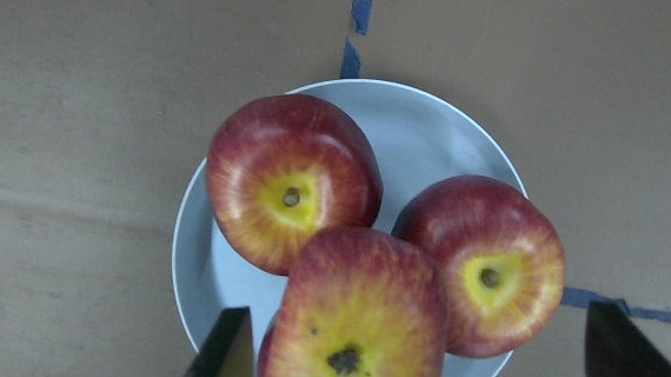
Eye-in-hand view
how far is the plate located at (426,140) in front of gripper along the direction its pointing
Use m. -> 0.127 meters
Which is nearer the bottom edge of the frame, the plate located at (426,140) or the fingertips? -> the fingertips
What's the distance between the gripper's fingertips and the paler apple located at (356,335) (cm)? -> 1.9 centimeters
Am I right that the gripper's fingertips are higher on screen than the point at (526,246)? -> no
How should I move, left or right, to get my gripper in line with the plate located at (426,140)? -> right
